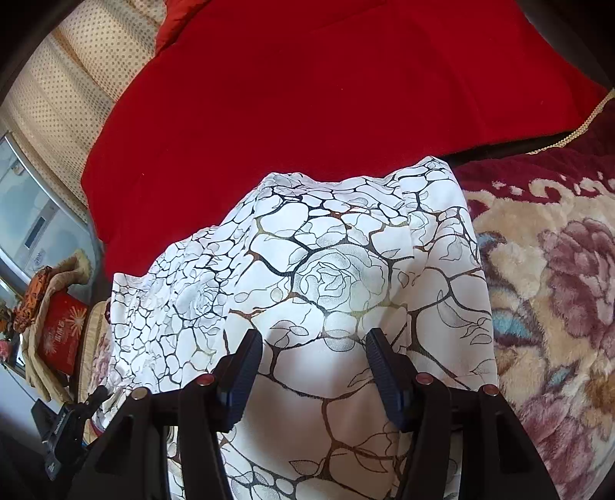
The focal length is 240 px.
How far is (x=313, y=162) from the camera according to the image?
297mm

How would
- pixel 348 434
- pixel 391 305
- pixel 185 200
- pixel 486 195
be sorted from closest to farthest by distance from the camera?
pixel 348 434 < pixel 391 305 < pixel 486 195 < pixel 185 200

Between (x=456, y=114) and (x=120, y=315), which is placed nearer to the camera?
(x=456, y=114)

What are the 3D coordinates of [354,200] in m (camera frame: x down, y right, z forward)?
(-0.057, 0.036, 0.187)

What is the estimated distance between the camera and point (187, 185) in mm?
387

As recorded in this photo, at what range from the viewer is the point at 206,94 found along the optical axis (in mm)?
312

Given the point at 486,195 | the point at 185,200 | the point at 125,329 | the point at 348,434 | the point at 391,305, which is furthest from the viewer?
the point at 185,200

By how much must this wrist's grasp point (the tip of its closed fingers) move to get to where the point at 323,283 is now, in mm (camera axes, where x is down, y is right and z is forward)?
(-29, 6, 14)

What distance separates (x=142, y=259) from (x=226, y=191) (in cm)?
34.6

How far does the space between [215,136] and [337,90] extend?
0.220m

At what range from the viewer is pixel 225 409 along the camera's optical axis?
71mm

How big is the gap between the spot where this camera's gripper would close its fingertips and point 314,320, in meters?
0.009

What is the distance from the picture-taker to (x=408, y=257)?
0.477 ft

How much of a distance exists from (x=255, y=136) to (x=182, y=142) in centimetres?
17.6

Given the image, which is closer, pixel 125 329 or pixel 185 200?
pixel 125 329

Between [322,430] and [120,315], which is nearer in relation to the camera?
[322,430]

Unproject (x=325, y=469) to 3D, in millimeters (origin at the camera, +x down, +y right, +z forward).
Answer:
(97, 7, 85)

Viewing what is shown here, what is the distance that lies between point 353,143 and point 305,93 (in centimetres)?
10.7

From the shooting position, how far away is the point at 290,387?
0.379 feet

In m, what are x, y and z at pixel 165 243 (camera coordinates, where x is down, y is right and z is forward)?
(-0.060, -0.320, 0.449)

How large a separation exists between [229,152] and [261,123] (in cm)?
7.5

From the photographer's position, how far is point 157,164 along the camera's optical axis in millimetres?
400

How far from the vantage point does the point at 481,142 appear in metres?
0.210

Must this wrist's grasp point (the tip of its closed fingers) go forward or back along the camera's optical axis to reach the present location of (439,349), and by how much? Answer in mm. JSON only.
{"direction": "back", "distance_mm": 25}

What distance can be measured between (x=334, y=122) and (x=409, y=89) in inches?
4.49

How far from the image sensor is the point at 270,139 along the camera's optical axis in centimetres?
30.9

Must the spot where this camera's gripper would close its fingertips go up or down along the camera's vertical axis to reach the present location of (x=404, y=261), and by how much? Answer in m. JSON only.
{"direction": "up", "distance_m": 0.042}
